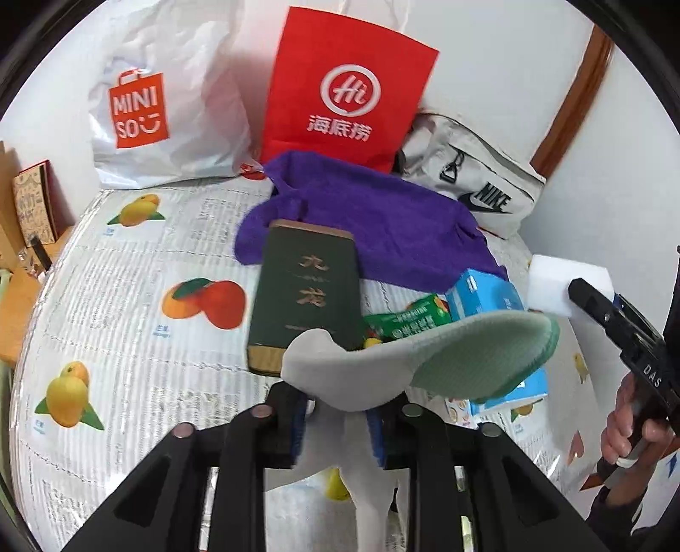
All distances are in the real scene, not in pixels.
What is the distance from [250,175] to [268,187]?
0.044m

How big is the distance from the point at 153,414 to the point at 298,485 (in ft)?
0.405

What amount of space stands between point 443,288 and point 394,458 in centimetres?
26.6

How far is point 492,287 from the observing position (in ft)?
0.851

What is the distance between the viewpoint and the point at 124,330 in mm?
178

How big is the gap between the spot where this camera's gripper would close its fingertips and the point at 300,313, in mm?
51

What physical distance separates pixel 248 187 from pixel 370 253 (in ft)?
0.670

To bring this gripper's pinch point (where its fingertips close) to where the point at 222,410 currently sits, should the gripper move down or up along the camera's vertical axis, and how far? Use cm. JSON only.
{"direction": "down", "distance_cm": 5.4}

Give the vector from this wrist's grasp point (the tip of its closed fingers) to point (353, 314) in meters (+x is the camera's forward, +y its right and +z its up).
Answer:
(0.052, 0.013, 0.021)

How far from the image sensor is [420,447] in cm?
6.1

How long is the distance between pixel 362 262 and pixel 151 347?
220mm

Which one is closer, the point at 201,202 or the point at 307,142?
the point at 201,202

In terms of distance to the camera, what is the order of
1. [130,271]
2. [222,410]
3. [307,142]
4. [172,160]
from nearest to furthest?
[222,410] < [130,271] < [172,160] < [307,142]

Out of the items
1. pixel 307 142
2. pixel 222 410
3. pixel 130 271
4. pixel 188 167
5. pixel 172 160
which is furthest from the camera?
pixel 307 142

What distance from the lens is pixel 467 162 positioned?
1.226 ft

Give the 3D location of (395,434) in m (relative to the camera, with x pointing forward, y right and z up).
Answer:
(0.074, 0.019, -0.045)

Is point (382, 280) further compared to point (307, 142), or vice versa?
point (307, 142)

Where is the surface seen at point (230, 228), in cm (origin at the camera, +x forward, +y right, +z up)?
(28.3, -12.2, 7.8)

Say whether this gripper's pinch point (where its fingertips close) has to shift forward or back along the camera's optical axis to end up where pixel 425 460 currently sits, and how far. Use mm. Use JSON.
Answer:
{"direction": "back", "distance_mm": 75}

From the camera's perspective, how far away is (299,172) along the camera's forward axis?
1.172ft

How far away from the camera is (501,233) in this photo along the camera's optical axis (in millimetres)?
478

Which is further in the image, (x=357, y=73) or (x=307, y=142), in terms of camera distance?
(x=307, y=142)

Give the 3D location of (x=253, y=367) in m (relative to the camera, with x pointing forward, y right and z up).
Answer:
(0.187, -0.062, -0.055)

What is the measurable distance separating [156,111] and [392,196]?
0.372m

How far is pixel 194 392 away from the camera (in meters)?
0.174

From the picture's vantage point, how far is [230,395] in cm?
18.2

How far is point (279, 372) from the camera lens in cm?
19.3
